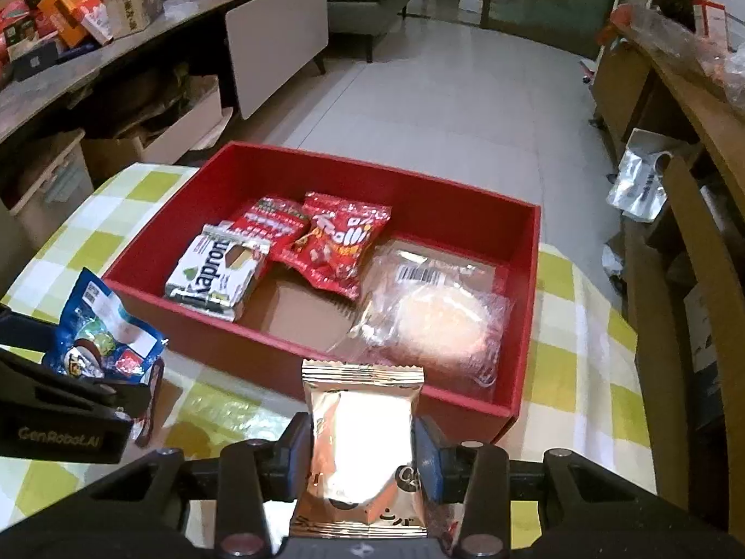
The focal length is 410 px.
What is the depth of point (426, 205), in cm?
32.8
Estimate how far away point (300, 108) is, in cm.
103.1
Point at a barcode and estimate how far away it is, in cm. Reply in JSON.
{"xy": [413, 273], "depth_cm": 24.8}
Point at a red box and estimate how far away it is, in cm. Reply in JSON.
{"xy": [465, 221], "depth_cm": 32.7}
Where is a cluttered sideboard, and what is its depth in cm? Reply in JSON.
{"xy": [693, 417], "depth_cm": 40.1}
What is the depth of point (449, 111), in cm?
103.9
